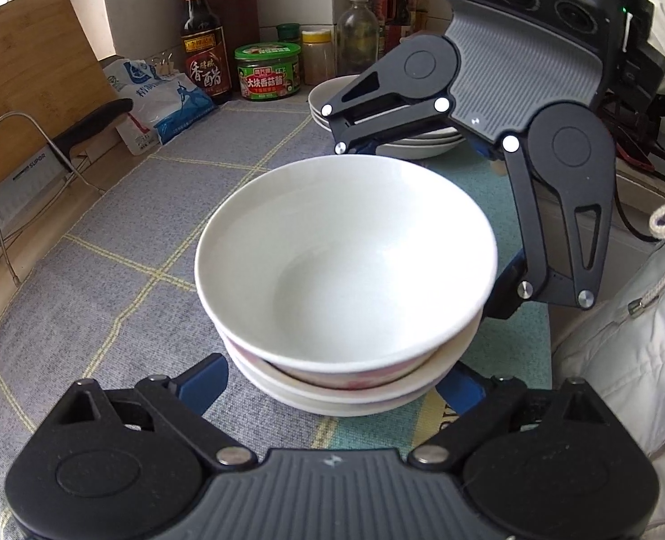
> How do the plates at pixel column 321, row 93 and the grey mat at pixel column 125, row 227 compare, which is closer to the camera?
The grey mat
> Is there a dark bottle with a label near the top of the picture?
Yes, there is.
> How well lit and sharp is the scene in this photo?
The scene is brightly and evenly lit, and the main objects look reasonably sharp.
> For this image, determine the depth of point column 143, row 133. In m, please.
0.372 m
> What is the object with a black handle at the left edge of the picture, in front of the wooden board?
It is a kitchen knife with a wide metal blade.
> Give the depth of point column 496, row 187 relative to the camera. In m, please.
0.291 m
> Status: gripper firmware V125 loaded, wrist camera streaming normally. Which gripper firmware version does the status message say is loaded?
V125
